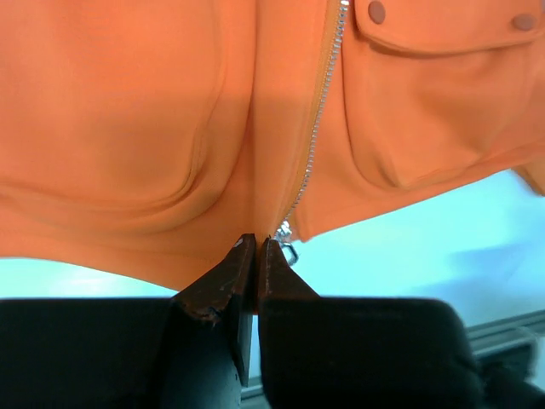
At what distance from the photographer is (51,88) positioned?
0.609 ft

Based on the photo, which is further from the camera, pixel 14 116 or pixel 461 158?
pixel 461 158

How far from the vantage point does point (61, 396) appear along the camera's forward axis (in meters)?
0.029

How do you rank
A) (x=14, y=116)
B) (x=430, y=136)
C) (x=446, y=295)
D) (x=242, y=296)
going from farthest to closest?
(x=446, y=295) → (x=430, y=136) → (x=14, y=116) → (x=242, y=296)

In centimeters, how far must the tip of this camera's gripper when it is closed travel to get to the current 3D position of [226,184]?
9.3

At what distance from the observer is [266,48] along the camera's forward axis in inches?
6.04

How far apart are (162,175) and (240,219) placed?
0.062 metres

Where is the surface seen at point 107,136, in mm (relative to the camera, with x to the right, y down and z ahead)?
(-99, -43, 201)

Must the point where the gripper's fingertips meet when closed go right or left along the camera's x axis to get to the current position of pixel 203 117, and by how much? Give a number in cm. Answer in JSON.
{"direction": "left", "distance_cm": 3.8}

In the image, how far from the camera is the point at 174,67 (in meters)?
0.204

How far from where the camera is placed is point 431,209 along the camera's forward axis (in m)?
0.339

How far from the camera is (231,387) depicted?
74mm

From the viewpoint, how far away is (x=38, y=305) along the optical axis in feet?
0.113

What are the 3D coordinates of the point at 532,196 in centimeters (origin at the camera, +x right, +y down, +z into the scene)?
(32.4, -1.4, 41.2)

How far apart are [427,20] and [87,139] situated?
9.82 inches

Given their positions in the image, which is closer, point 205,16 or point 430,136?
point 205,16

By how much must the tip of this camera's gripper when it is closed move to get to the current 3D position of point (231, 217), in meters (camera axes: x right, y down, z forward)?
(-0.024, -0.009, 0.091)

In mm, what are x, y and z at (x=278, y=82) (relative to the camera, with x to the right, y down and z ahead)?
(3, -56, 148)

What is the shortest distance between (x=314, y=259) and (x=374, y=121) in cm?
12.3

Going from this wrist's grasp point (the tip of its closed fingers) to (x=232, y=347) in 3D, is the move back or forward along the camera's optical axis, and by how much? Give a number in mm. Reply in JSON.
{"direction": "back", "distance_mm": 80}

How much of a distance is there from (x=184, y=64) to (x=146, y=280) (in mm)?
145

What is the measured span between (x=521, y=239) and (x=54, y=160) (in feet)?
1.659

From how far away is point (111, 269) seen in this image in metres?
0.221

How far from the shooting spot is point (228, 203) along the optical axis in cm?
23.7

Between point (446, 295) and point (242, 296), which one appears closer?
point (242, 296)

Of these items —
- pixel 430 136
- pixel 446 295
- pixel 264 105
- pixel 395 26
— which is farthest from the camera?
pixel 446 295
